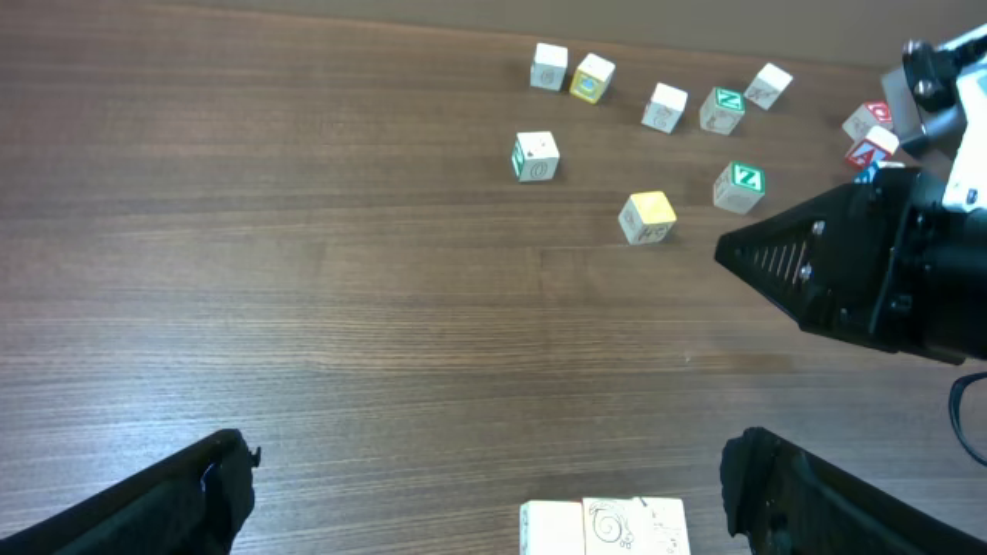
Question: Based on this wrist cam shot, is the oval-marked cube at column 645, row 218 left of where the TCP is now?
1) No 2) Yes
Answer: 1) No

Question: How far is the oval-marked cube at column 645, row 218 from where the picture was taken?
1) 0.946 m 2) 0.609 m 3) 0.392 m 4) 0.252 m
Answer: 3) 0.392 m

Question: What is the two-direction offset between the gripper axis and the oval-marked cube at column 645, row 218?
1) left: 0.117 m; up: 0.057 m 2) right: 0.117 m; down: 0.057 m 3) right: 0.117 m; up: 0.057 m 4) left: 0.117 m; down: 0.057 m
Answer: 2) right: 0.117 m; down: 0.057 m

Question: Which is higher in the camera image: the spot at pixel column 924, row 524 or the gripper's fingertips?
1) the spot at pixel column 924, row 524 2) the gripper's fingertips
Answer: 2) the gripper's fingertips

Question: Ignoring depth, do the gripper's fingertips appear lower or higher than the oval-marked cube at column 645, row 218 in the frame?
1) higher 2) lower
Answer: 2) lower

